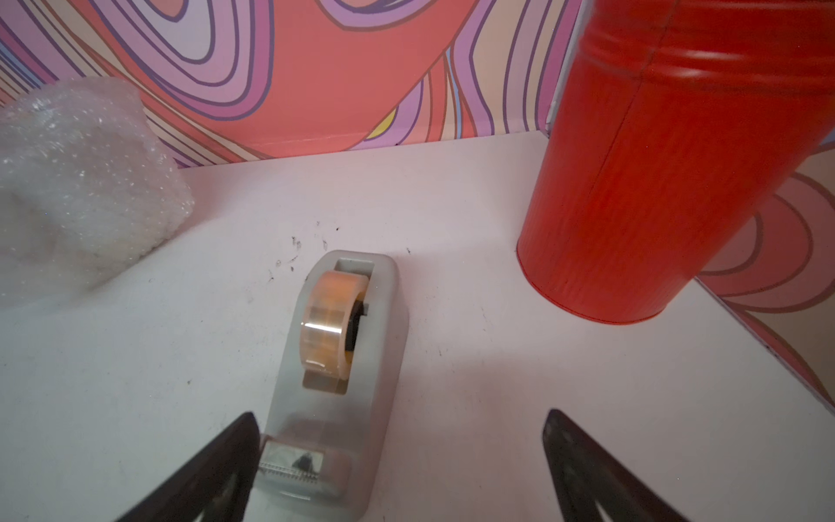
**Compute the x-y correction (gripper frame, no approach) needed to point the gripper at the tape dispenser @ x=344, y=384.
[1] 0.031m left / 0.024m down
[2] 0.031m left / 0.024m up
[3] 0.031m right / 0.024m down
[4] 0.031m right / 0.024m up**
1

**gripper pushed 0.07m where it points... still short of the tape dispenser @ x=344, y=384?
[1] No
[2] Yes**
1

